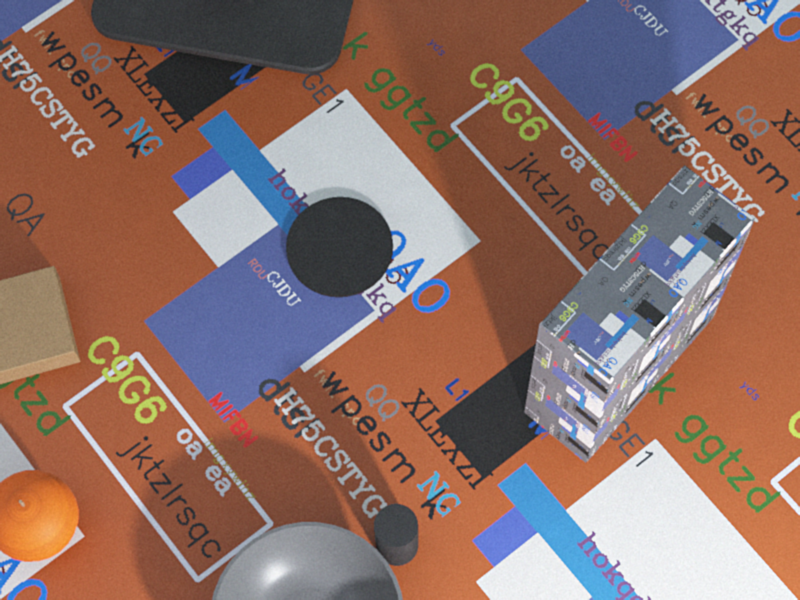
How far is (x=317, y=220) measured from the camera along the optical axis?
4.912 feet

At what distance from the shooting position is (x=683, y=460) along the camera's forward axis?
4.671 ft

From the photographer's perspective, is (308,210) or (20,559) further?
(308,210)

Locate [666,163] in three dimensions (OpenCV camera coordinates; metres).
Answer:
(0.223, -0.114, 1.516)

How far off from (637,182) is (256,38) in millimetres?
347

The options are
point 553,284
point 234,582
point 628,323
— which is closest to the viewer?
point 628,323

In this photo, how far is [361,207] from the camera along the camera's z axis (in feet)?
4.924

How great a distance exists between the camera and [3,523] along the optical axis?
4.432 feet

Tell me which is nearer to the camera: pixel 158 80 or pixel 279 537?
pixel 279 537

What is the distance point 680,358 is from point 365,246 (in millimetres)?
271

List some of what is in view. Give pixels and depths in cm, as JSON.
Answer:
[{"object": "cylinder", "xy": [396, 534], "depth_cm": 134.2}]

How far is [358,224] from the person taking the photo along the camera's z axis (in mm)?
1495

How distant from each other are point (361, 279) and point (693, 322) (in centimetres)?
27.4

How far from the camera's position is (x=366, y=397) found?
1.446 meters

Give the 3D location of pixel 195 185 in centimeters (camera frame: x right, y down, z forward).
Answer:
(-17.1, -9.6, 151.4)

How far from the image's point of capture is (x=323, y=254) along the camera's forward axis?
4.876 feet

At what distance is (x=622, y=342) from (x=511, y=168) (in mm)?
311

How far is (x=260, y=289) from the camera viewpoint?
1.480 m
